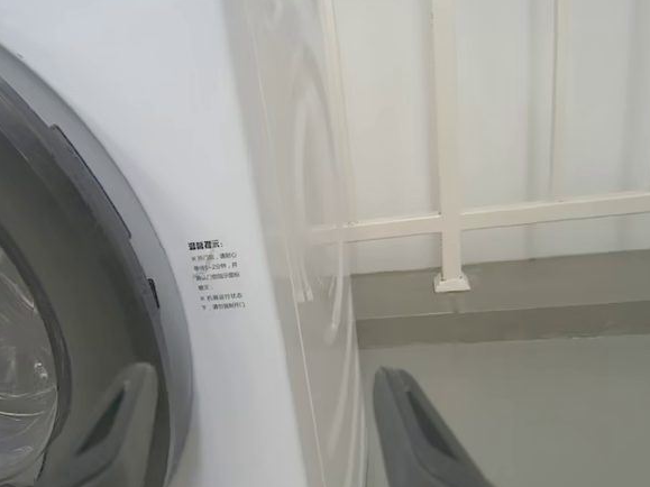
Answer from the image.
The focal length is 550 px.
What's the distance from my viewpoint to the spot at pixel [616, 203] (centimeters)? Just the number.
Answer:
127
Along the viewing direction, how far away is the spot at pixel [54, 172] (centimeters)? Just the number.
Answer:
28
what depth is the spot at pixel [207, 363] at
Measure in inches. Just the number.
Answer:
14
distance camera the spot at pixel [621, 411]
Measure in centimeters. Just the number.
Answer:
94
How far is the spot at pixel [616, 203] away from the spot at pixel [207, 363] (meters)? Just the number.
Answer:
1.14
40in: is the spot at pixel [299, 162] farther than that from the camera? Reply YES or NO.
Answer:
NO
